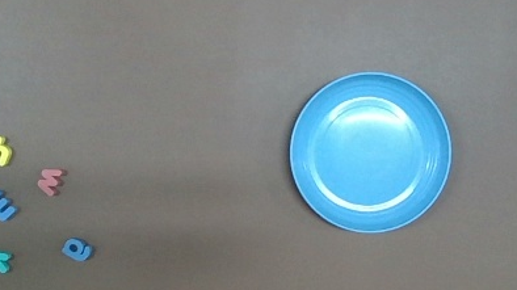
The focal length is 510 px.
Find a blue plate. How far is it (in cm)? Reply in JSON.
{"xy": [372, 142], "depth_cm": 64.1}
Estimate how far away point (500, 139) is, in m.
0.645
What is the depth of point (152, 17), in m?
0.639
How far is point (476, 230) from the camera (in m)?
0.648
